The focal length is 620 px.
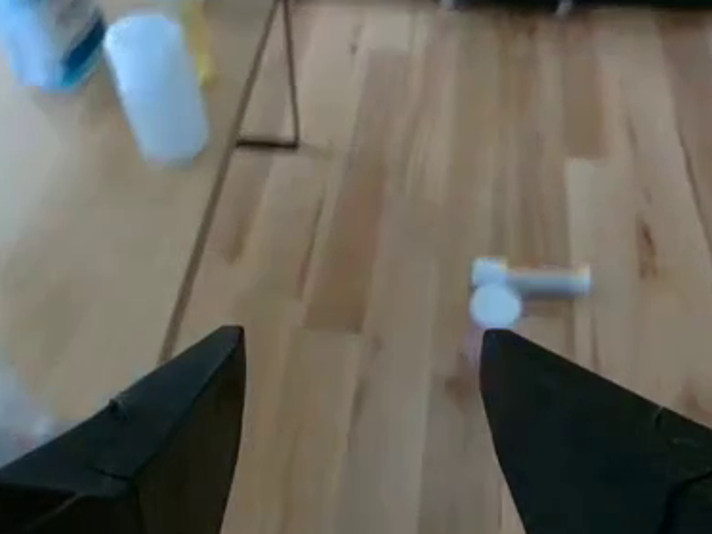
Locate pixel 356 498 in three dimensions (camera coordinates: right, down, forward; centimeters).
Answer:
(-0.1, 12.7, 34.3)

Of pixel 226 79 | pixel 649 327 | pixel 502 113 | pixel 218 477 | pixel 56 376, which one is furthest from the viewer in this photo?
pixel 502 113

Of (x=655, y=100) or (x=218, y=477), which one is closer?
(x=218, y=477)

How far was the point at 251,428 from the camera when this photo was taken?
365 millimetres

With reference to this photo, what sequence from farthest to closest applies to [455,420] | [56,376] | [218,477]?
[455,420]
[56,376]
[218,477]

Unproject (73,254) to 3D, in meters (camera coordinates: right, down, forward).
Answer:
(-0.120, -0.005, 0.254)

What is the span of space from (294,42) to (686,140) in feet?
1.118

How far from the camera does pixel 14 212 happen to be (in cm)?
26.7

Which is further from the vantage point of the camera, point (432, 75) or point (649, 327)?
point (432, 75)

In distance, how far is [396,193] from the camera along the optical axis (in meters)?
0.463

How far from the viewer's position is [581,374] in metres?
0.088

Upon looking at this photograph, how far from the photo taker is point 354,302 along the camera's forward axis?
1.353ft

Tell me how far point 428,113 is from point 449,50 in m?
0.085

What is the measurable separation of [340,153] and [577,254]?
0.190 metres

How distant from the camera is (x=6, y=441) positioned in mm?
183

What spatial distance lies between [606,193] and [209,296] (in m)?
0.296

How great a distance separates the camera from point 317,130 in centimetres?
50.3

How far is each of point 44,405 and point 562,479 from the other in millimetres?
196

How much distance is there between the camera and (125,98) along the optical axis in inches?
10.28

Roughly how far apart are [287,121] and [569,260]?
246mm

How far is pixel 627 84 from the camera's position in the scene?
528 millimetres

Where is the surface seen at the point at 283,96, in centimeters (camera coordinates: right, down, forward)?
(-6.3, -14.7, 52.5)

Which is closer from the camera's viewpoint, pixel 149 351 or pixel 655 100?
pixel 149 351
